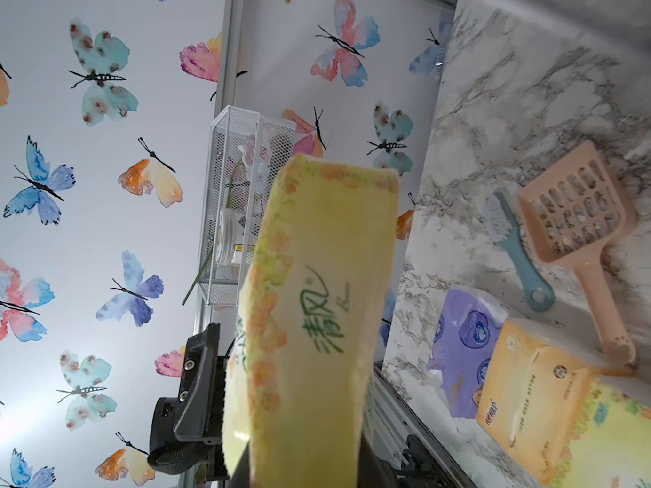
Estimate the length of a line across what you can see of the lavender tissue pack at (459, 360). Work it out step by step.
Real size: about 14.3 cm
Edge pixels: (446, 402), (481, 291)
Size in the image = sqrt((481 - 446)^2 + (402 - 291)^2) = 116 px
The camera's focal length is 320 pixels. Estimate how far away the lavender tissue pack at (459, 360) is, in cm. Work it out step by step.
Depth = focal length * real size / size in the image = 320 * 14.3 / 116 = 39.4 cm
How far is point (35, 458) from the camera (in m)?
0.62
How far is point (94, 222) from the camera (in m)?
0.58
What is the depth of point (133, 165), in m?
0.58
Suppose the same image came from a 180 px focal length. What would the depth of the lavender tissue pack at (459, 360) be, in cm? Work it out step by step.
Depth = focal length * real size / size in the image = 180 * 14.3 / 116 = 22.2 cm
